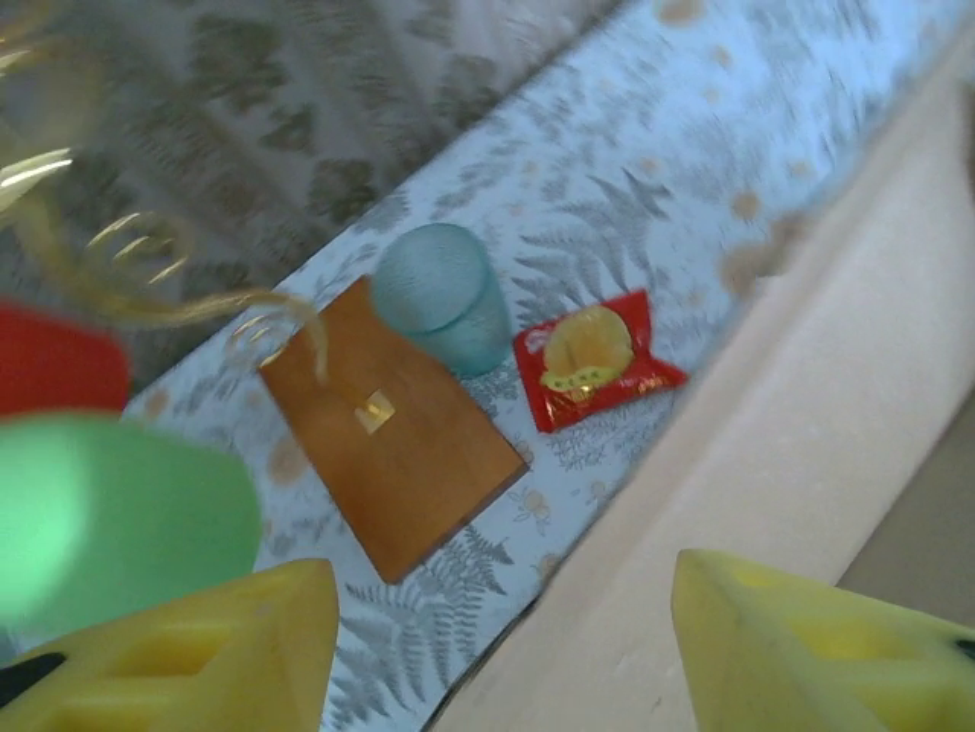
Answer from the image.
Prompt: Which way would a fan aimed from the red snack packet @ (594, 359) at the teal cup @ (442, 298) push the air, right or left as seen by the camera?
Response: Left.

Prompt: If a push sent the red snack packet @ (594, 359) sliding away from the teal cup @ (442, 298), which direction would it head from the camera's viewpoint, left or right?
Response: Right.

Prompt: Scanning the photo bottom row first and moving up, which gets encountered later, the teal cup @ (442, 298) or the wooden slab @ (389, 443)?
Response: The teal cup.

